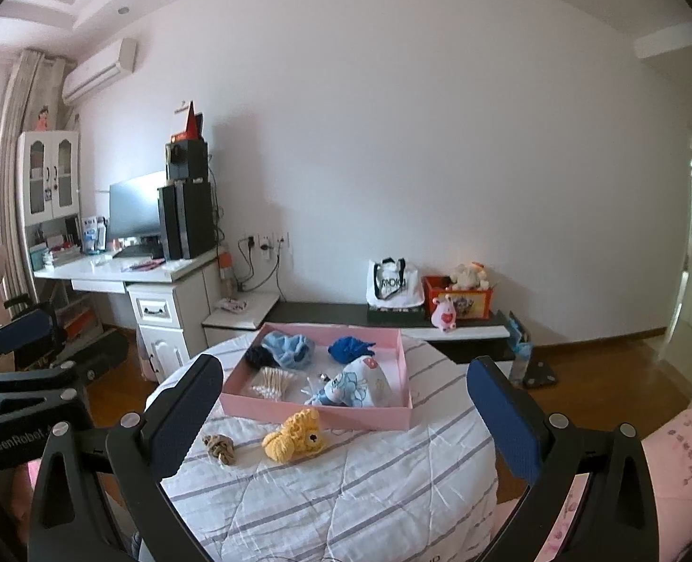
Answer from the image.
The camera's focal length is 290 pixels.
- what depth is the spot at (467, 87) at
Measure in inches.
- Roughly 48.9 in.
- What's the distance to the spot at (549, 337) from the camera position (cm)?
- Roughly 165.2 cm.
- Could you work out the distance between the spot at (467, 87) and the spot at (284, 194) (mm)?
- Roughly 1192 mm.
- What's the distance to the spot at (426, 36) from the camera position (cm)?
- Roughly 116.4 cm.
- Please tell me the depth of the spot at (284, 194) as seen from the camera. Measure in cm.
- Roughly 151.3 cm.
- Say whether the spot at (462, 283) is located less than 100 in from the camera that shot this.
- Yes.
